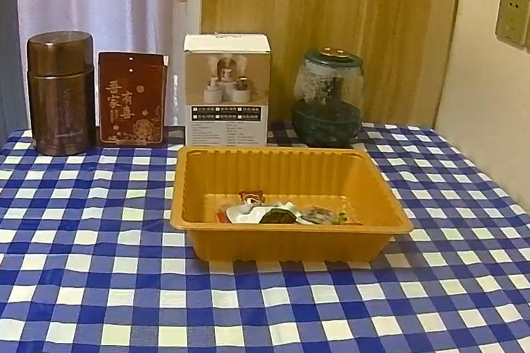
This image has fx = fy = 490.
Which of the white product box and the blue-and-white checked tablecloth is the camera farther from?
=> the white product box
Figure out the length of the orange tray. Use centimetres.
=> 27.6 cm
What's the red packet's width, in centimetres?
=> 10.8 cm
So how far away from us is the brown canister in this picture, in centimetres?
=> 73.3 cm
